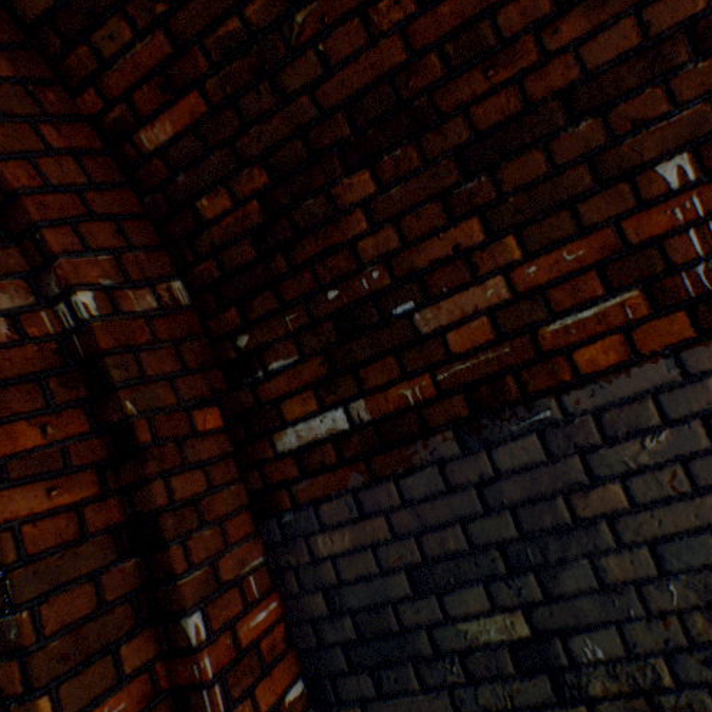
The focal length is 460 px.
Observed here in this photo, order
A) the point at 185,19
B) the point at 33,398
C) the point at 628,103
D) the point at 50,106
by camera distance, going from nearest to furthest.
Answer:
the point at 628,103, the point at 33,398, the point at 185,19, the point at 50,106

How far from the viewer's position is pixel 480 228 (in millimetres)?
1302

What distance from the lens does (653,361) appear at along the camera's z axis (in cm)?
115

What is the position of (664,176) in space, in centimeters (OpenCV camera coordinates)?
(80, -46, 111)

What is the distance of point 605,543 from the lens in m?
1.21

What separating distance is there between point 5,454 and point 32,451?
57 millimetres

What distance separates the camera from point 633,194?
1.14 metres

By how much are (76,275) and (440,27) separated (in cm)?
124

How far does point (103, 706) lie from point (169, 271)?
4.10ft

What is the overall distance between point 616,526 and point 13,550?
1.51m

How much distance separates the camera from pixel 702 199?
1086 mm

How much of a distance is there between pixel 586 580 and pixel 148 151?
1909 millimetres

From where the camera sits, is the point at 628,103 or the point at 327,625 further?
the point at 327,625

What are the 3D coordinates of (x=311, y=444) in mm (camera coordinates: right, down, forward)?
(-143, 299, 1575)

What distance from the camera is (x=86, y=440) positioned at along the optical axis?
1.39 meters

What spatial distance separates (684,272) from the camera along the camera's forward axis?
3.65ft

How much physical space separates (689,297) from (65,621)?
5.75ft

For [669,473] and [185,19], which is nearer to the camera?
[669,473]

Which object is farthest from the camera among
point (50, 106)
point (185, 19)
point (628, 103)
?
point (50, 106)

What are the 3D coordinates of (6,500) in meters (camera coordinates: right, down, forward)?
(-0.83, 0.34, 1.18)

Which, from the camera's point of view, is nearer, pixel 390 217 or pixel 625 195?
pixel 625 195

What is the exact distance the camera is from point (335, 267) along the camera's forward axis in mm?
1487

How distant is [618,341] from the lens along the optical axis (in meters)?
1.18
